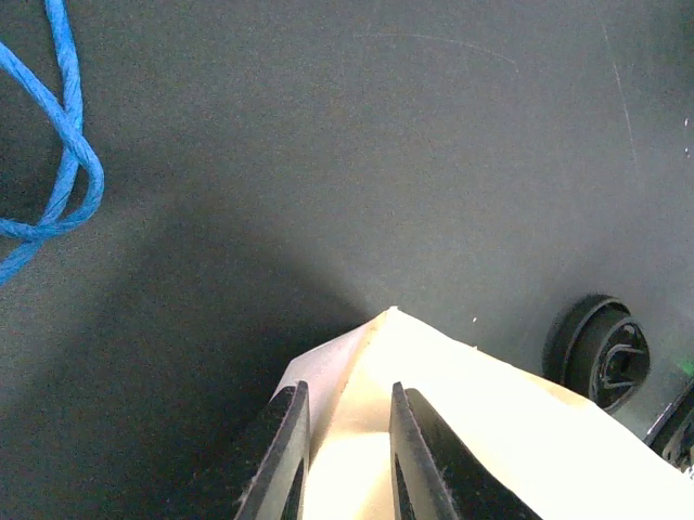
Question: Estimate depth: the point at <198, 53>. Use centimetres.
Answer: ~13.3 centimetres.

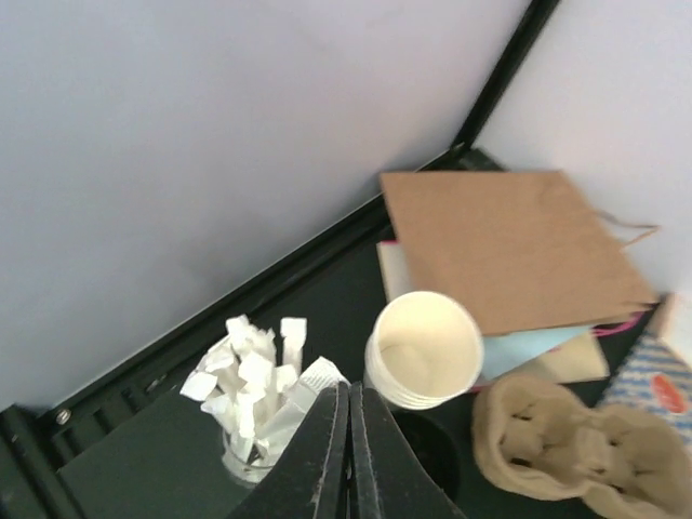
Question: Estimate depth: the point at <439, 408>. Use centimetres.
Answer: ~47.8 centimetres.

